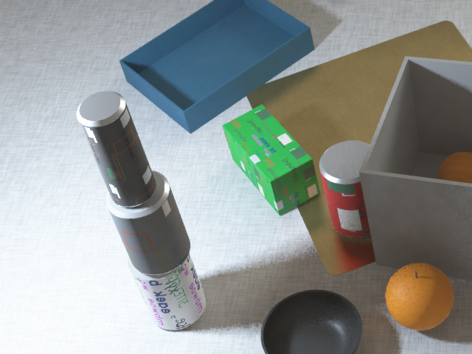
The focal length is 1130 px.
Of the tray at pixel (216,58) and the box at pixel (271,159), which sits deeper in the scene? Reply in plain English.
The tray, by depth.
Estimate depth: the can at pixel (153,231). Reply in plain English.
Estimated at 126 centimeters.
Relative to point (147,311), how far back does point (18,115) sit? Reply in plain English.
About 32 centimeters.
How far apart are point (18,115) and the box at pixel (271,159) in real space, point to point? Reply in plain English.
roughly 48 centimeters
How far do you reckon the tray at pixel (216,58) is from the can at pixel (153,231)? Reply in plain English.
I'd say 54 centimeters.
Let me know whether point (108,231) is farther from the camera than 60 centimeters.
yes
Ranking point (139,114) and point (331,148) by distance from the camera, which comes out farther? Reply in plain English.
Point (139,114) is further.
